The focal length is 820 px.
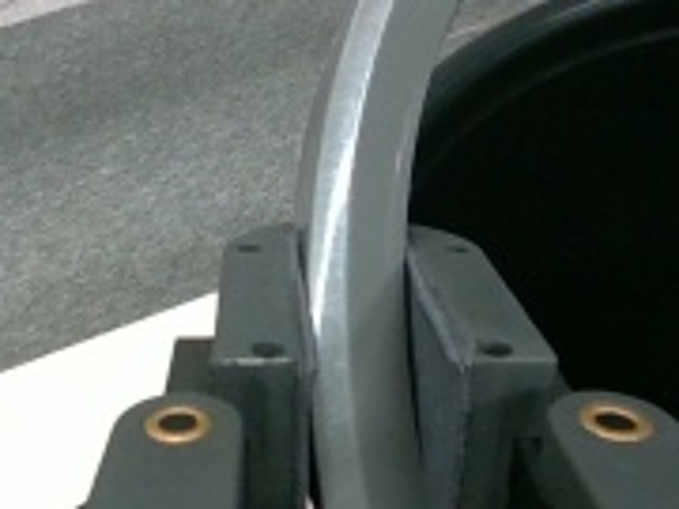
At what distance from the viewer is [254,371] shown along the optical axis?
0.076m

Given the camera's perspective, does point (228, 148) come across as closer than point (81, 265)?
No

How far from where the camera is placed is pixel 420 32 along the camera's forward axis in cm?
10.7

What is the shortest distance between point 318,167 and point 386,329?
2.1 centimetres

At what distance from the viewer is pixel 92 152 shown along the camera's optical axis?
132.3 centimetres

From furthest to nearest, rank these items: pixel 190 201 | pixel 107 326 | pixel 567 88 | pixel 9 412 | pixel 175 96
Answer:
1. pixel 175 96
2. pixel 190 201
3. pixel 107 326
4. pixel 9 412
5. pixel 567 88

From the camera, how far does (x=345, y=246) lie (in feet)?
0.305

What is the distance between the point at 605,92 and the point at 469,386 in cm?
15.2

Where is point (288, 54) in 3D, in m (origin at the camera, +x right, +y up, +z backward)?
(-0.093, 0.357, -1.454)

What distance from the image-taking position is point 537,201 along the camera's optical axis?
211mm

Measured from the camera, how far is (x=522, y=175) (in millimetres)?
206

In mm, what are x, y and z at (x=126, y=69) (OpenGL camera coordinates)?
(-380, 329, -1427)

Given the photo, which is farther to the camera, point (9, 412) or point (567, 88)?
point (9, 412)

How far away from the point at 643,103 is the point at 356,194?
0.142m

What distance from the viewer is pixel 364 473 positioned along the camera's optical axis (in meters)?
0.085

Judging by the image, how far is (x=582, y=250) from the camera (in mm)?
224

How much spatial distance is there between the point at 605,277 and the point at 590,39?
0.066 meters

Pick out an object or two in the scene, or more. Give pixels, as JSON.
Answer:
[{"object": "grey ring", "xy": [371, 167]}]
